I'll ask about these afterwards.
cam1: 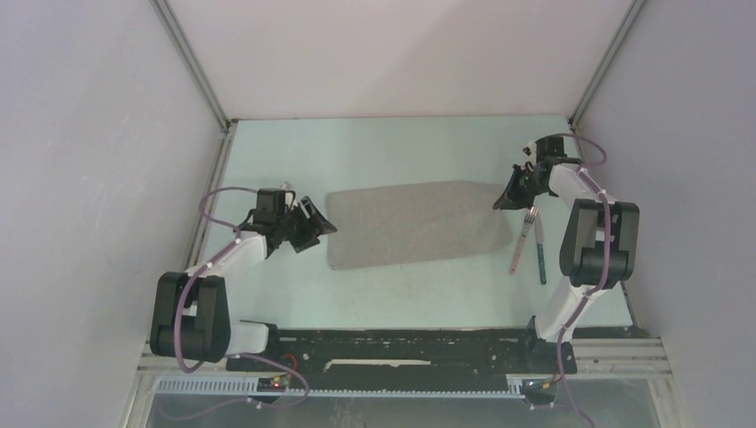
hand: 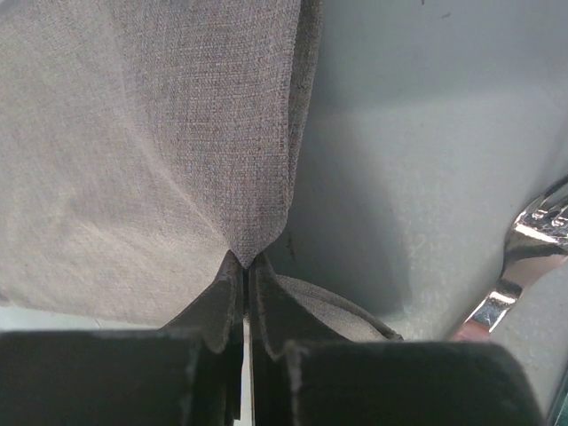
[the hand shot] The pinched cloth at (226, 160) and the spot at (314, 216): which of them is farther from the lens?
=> the spot at (314, 216)
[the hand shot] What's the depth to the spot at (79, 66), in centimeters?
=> 21 centimeters
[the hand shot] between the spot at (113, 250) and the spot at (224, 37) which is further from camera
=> the spot at (113, 250)
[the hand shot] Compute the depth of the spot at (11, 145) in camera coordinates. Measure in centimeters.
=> 27 centimeters
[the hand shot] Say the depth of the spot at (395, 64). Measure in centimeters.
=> 15 centimeters
